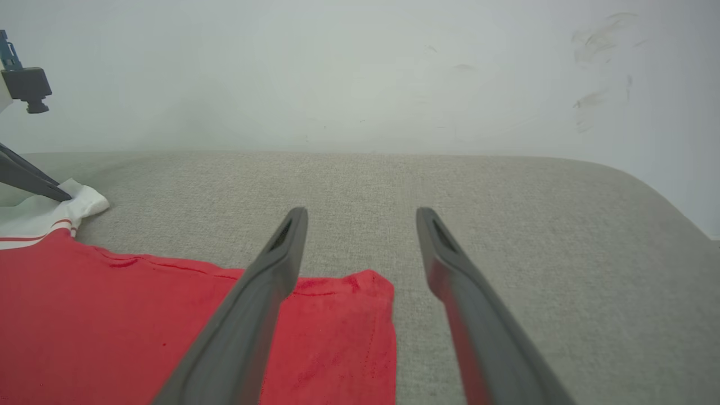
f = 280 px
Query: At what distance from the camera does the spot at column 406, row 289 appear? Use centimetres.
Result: 18.9 centimeters.
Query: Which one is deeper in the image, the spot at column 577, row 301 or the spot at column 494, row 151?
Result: The spot at column 494, row 151.
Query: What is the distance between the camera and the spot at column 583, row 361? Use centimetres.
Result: 15.2 centimeters.
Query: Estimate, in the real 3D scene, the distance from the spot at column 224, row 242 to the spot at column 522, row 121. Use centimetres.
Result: 48.7 centimeters.
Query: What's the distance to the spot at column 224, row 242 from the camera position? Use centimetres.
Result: 23.0 centimeters.
